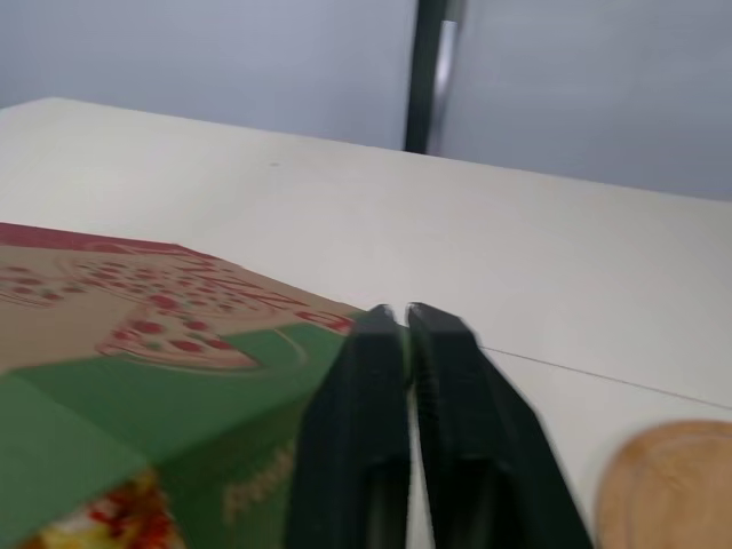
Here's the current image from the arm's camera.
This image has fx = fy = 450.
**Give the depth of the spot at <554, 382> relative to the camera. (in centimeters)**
31 cm from the camera.

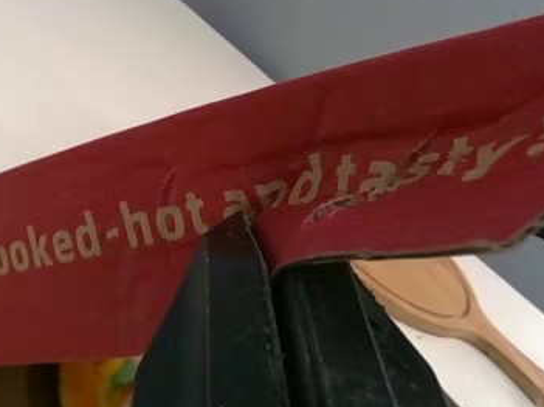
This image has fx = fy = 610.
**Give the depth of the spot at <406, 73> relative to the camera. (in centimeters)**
9 cm from the camera.

